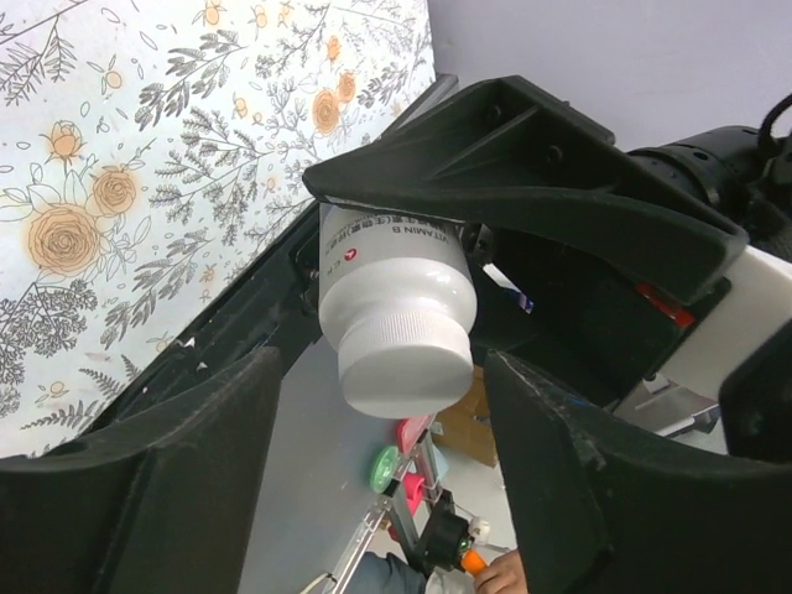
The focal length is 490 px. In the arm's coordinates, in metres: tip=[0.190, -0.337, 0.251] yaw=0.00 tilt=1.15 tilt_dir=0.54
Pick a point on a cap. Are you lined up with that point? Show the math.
Cap: at (405, 361)
Going straight down, the gripper lands at: (381, 360)
Error right in the image ≈ -0.013 m, ignoring height (the point only appears right of the landing spot because of the viewpoint)
Error up in the image ≈ 0.009 m
Image right, in the arm's axes = (cos(yaw), sin(yaw)) = (cos(0.00), sin(0.00)) = (1.000, 0.000)
Image up, in the arm's axes = (-sin(yaw), cos(yaw)) = (0.000, 1.000)
Move = error right × image right + error up × image up = -0.013 × (1.000, 0.000) + 0.009 × (0.000, 1.000) = (-0.013, 0.009) m
New position = tip + move = (0.190, -0.337) + (-0.013, 0.009) = (0.177, -0.328) m
Distance to move = √((-0.013)² + 0.009²) = 0.016 m
Lined up (within 0.02 m)? 0.016 < 0.02, so yes
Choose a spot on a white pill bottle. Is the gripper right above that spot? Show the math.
White pill bottle: at (397, 293)
Going straight down, the gripper lands at: (381, 360)
Error right in the image ≈ -0.003 m
Error up in the image ≈ 0.024 m
Image right, in the arm's axes = (cos(yaw), sin(yaw)) = (cos(0.00), sin(0.00)) = (1.000, 0.000)
Image up, in the arm's axes = (-sin(yaw), cos(yaw)) = (0.000, 1.000)
Move = error right × image right + error up × image up = -0.003 × (1.000, 0.000) + 0.024 × (0.000, 1.000) = (-0.003, 0.024) m
New position = tip + move = (0.190, -0.337) + (-0.003, 0.024) = (0.187, -0.313) m
Distance to move = √((-0.003)² + 0.024²) = 0.024 m
Lined up (within 0.02 m)? 0.024 ≥ 0.02, so no
